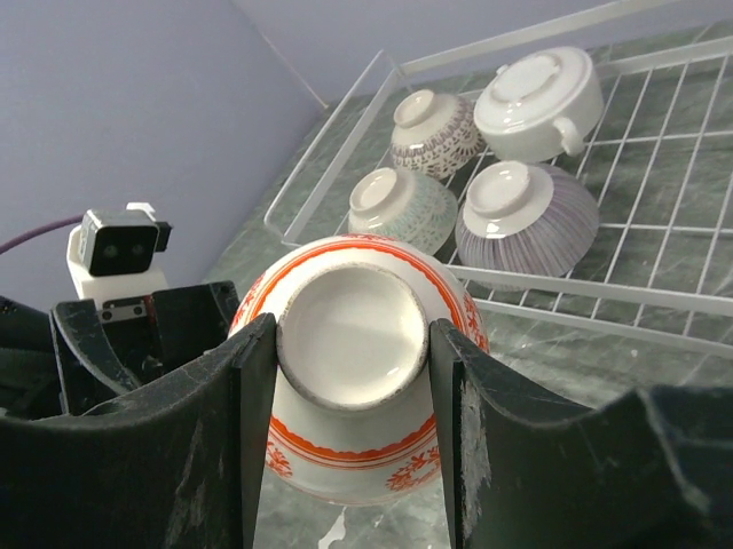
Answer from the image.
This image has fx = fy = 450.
Is pixel (326, 278) nearer the camera than pixel (625, 219) is?
Yes.
what depth is pixel (513, 68) at
About 411 mm.
When you look at this picture and think about how far things are from the camera, which would you say is nearer, pixel (483, 133) or pixel (410, 280)?
Pixel (410, 280).
I'd like the distance from the camera to pixel (283, 492).
About 422 mm.
Tell me the distance from the viewpoint to pixel (348, 280).
About 152 mm.
